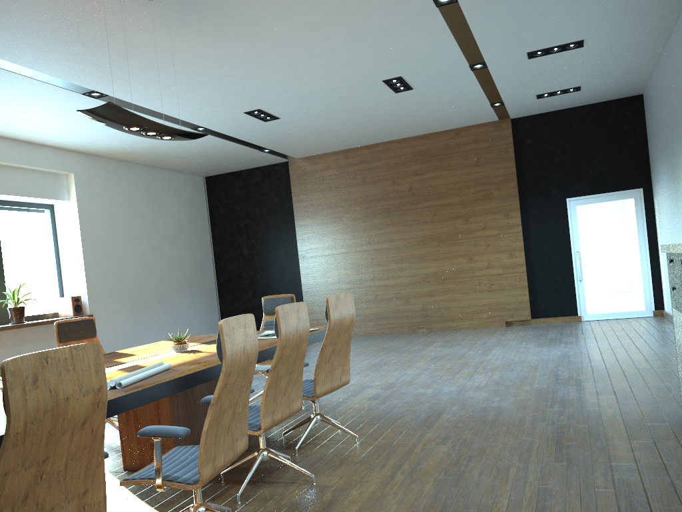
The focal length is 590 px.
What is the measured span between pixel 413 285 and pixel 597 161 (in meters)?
3.86

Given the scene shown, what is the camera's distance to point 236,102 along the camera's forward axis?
312 inches

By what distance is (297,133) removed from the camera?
9.95 meters

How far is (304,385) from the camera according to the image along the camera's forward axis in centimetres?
468

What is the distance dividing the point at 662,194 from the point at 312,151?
241 inches

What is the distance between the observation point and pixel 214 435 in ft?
8.92

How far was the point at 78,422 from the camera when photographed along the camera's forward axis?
206 cm

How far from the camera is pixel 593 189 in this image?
10165mm

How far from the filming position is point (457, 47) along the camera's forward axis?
6763 millimetres

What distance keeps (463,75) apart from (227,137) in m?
4.01

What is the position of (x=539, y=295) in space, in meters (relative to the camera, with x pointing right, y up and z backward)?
(3.56, -0.21, -10.58)

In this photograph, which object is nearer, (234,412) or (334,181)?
(234,412)

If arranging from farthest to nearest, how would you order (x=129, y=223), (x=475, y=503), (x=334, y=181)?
(x=334, y=181) > (x=129, y=223) > (x=475, y=503)

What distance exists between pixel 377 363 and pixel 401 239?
3.85m

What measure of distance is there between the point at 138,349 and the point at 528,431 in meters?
3.36

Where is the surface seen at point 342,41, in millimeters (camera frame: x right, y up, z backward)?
(18, 2556, -6247)

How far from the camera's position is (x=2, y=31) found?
17.1 feet

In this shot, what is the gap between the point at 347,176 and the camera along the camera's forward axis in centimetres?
1166

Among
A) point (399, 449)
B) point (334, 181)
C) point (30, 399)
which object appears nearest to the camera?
point (30, 399)

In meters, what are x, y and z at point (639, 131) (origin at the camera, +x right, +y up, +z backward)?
(4.98, 2.54, -9.87)

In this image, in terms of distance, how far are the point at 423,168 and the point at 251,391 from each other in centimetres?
843

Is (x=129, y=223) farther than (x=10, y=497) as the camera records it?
Yes

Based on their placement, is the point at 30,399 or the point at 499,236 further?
the point at 499,236
